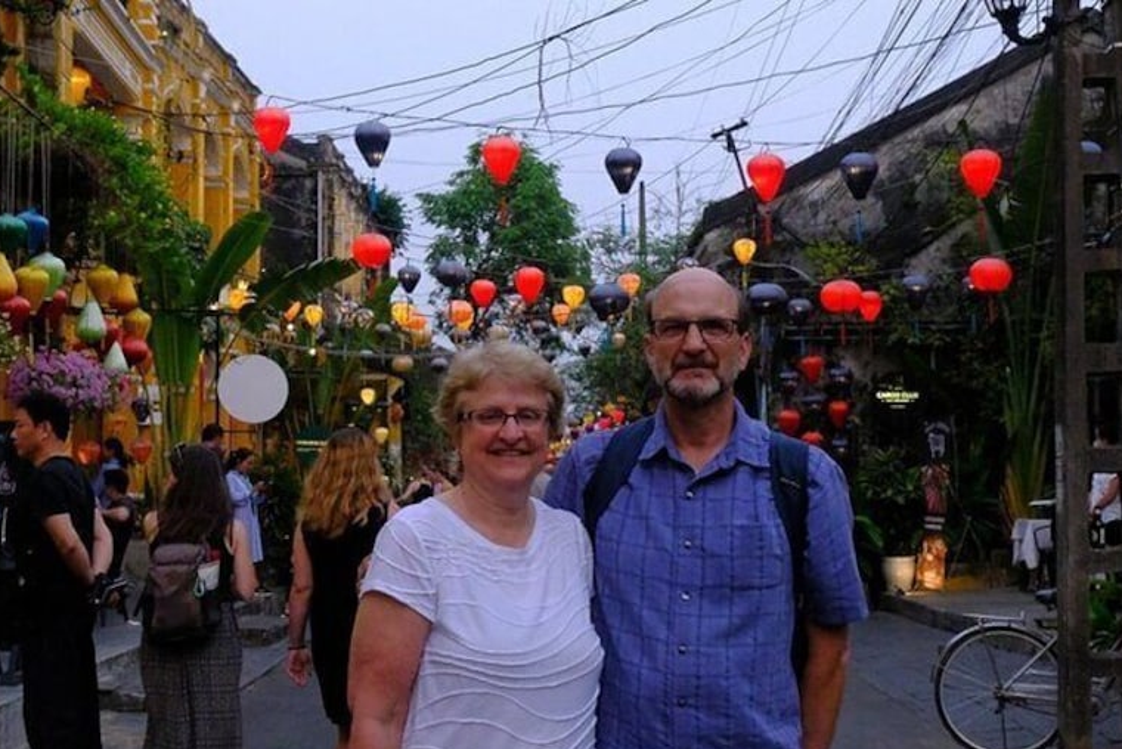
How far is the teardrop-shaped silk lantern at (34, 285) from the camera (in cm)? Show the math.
Endpoints: (33, 265), (34, 309)
Actual size ≈ 35.0 cm
Apparent size = sqrt((34 - 33)^2 + (309 - 265)^2) = 44 px
Focal length ≈ 1560 px
Depth = focal length * actual size / apparent size = 1560 * 35.0 / 44 = 1240.9 cm
